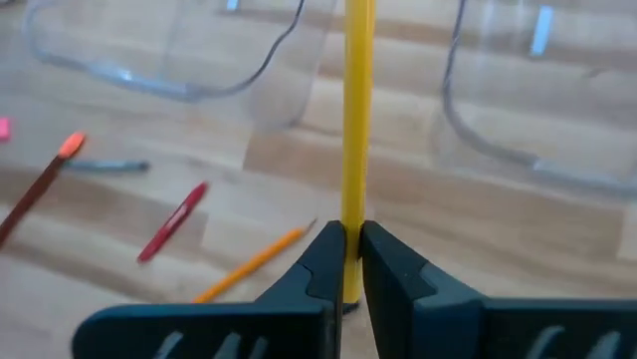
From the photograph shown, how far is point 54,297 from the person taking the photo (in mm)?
293

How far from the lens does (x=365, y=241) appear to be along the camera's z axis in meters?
0.092

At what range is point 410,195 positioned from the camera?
0.256 metres

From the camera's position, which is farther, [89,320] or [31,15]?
[31,15]

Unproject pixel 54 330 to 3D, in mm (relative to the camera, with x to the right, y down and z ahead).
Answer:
(-244, 134, 288)

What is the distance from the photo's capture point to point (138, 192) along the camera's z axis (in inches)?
11.55

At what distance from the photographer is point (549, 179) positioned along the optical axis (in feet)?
0.792

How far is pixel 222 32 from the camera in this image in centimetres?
30.1

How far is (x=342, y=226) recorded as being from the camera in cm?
10.1

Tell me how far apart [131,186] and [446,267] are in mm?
281

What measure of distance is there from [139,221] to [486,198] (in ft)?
0.965

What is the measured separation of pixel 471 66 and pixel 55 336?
0.429 meters

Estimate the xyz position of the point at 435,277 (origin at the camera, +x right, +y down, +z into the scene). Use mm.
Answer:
(23, 20, 68)

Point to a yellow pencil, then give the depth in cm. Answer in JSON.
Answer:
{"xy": [355, 110], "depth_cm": 9.1}

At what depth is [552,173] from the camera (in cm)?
24.2

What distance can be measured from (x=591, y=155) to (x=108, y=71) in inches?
16.87

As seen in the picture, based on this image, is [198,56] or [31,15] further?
[31,15]
